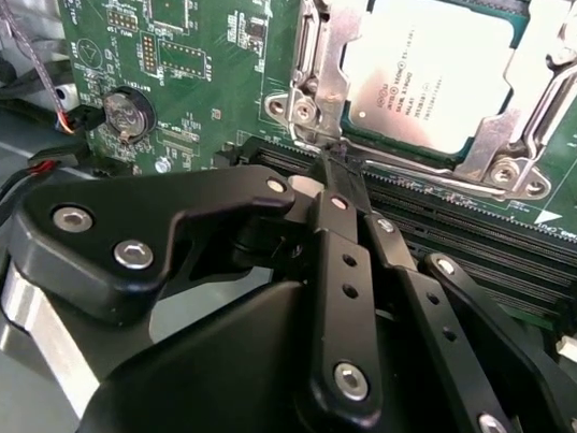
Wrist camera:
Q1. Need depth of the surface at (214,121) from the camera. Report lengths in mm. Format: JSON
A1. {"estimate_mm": 173}

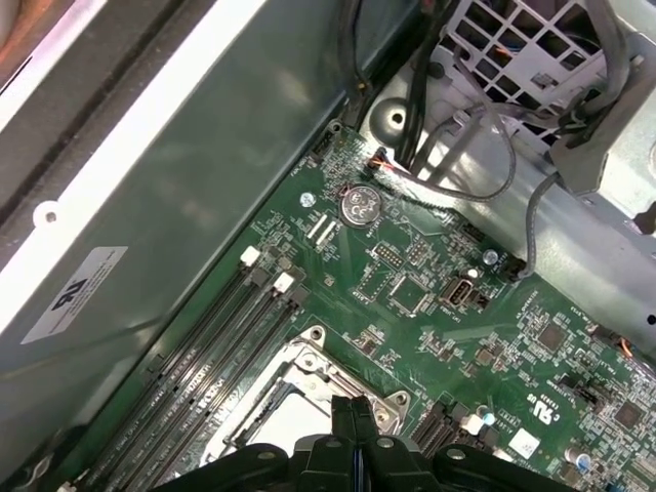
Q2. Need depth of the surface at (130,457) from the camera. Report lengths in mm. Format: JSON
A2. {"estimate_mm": 206}

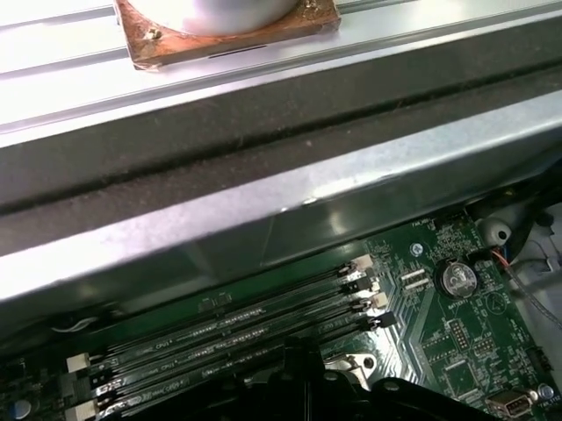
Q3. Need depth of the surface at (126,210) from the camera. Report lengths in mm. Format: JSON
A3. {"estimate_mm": 43}

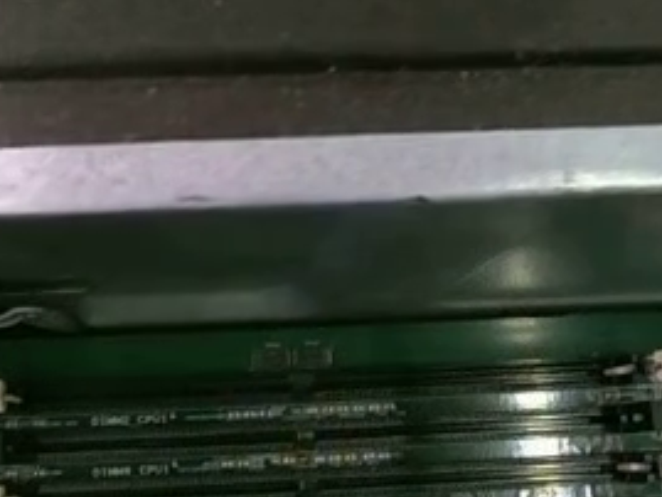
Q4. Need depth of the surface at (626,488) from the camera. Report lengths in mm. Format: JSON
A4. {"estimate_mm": 218}

